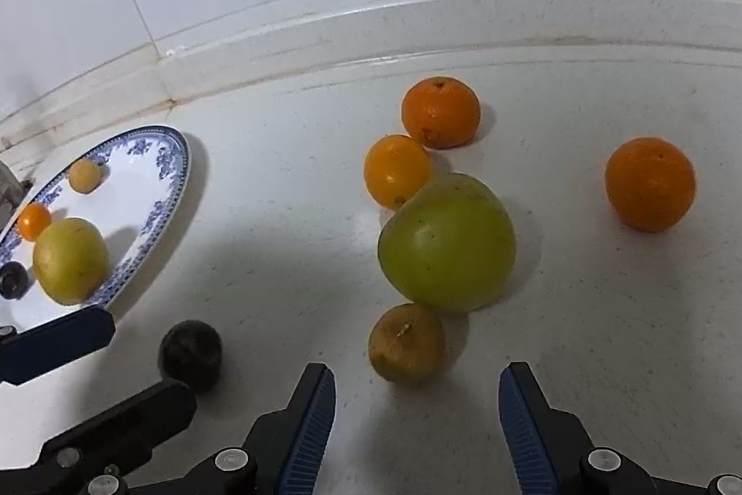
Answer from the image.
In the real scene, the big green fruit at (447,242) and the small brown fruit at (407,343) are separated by 3 centimetres, point to point.
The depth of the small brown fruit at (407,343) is 14 centimetres.
